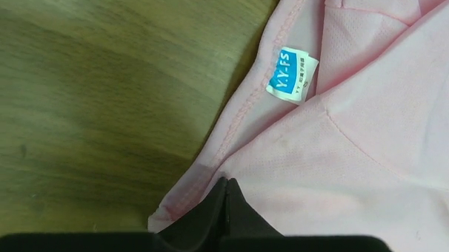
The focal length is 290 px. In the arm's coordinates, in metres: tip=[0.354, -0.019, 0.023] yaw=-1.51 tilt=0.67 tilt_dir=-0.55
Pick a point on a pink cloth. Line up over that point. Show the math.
Pink cloth: at (373, 158)
Where the gripper would land: (223, 181)
Gap right in the image ≈ 0.096 m
Gap up in the image ≈ 0.000 m
Image right, in the arm's axes = (cos(yaw), sin(yaw)) = (cos(-1.51), sin(-1.51)) = (0.061, -0.998)
Image up, in the arm's axes = (-sin(yaw), cos(yaw)) = (0.998, 0.061)
Move = gap right × image right + gap up × image up = 0.096 × (0.061, -0.998) + 0.000 × (0.998, 0.061) = (0.006, -0.096) m
New position = tip + move = (0.354, -0.019) + (0.006, -0.096) = (0.360, -0.115) m
Length of the move = √(0.006² + (-0.096)²) = 0.096 m
Lined up already (within 0.02 m)? 0.096 ≥ 0.02, so no
